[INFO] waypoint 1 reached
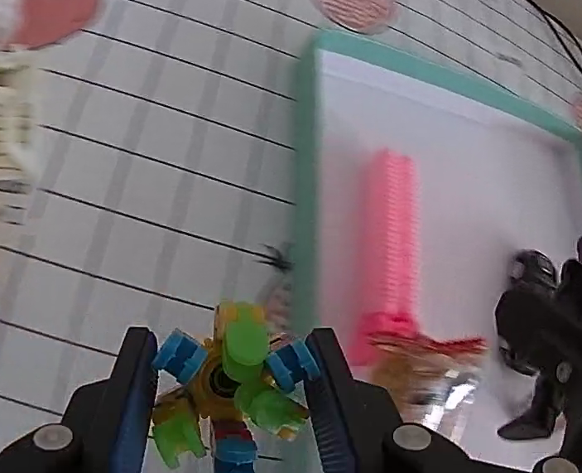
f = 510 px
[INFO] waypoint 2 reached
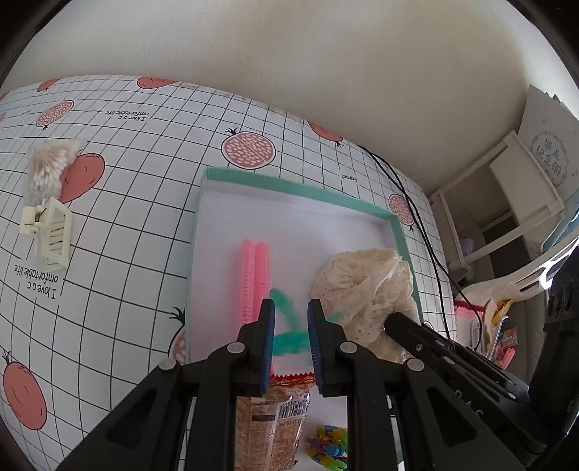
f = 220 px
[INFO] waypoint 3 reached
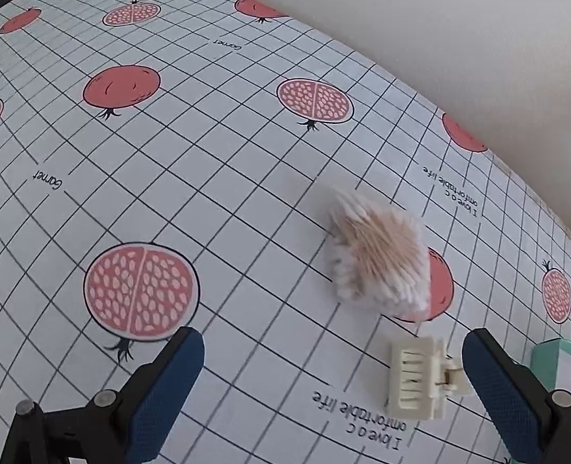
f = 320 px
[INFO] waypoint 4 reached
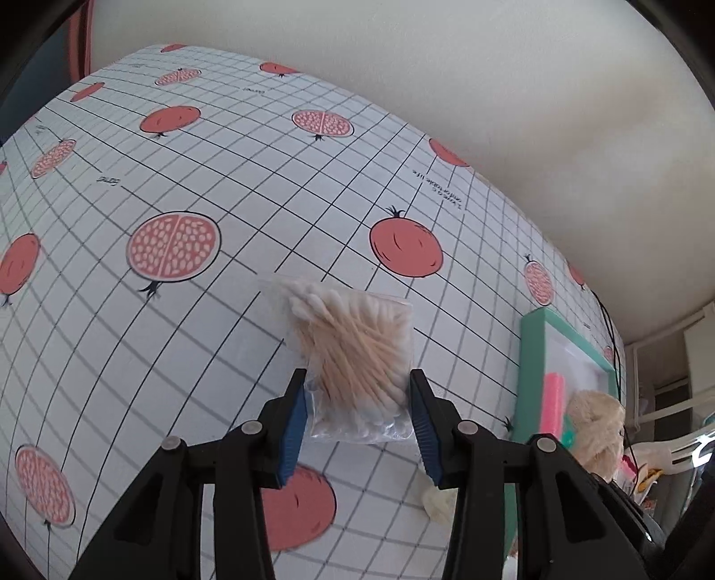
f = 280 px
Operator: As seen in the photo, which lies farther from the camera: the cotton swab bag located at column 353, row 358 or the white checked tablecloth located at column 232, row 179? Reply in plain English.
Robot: Depth comparison of the cotton swab bag located at column 353, row 358 and the white checked tablecloth located at column 232, row 179: the farther is the white checked tablecloth.
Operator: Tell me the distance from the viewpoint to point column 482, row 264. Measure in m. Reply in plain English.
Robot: Point column 482, row 264 sits 0.257 m from the camera.
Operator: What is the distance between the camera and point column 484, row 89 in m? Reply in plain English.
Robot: Point column 484, row 89 has a depth from the camera of 0.276 m.
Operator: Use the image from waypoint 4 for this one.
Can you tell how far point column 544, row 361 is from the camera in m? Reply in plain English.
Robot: Point column 544, row 361 is at a depth of 0.197 m.
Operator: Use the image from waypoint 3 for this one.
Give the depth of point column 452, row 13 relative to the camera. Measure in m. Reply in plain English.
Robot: The camera is separated from point column 452, row 13 by 0.282 m.
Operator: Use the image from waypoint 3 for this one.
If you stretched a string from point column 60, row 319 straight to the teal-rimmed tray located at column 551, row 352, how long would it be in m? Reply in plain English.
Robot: Measured in 3D, the distance from point column 60, row 319 to the teal-rimmed tray located at column 551, row 352 is 0.364 m.
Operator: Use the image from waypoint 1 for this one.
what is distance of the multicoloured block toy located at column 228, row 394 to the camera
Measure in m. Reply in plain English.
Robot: The distance between the camera and the multicoloured block toy located at column 228, row 394 comes out to 0.111 m.
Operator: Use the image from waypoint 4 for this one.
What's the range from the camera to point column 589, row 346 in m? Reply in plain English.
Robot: From the lens, point column 589, row 346 is about 0.252 m away.
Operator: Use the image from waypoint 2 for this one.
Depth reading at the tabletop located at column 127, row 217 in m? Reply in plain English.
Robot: In camera coordinates, the tabletop located at column 127, row 217 has a depth of 0.151 m.
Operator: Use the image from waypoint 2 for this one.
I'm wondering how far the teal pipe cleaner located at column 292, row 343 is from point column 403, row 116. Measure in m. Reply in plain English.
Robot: A straight line from point column 403, row 116 to the teal pipe cleaner located at column 292, row 343 would be 0.436 m long.
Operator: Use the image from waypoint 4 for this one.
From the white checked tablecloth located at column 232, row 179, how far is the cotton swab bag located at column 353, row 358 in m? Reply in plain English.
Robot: The white checked tablecloth located at column 232, row 179 and the cotton swab bag located at column 353, row 358 are 0.178 m apart.
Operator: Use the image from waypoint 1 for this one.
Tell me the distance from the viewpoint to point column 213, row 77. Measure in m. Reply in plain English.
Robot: Along the camera's viewing axis, point column 213, row 77 is 0.248 m out.
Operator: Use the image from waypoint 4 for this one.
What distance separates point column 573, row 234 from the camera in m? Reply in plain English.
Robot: Point column 573, row 234 is at a depth of 0.371 m.
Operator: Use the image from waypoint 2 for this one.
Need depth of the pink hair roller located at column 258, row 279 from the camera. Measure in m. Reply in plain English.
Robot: Looking through the camera, the pink hair roller located at column 258, row 279 is about 0.154 m away.
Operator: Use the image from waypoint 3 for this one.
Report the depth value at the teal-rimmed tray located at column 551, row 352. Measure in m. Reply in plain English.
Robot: The depth at the teal-rimmed tray located at column 551, row 352 is 0.189 m.
